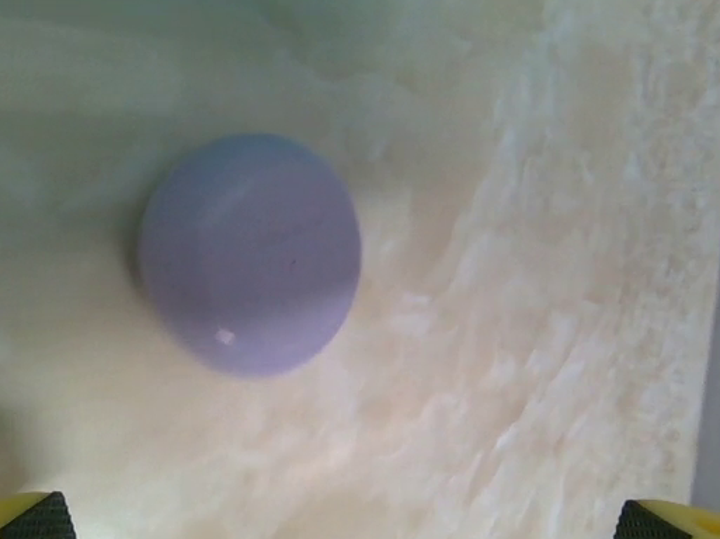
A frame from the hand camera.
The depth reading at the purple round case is 10.1 cm.
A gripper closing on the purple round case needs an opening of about 4.7 cm.
